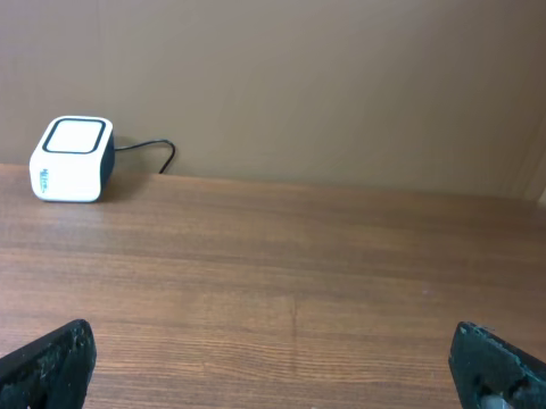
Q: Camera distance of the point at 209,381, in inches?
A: Depth: 11.2 inches.
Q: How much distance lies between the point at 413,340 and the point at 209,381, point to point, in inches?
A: Estimated: 7.4 inches.
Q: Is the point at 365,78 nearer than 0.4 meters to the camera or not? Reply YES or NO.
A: NO
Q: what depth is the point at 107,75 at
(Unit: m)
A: Around 0.567 meters.
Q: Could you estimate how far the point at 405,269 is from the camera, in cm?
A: It's 44.3 centimeters away.
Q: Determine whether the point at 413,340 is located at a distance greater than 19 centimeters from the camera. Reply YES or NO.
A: YES
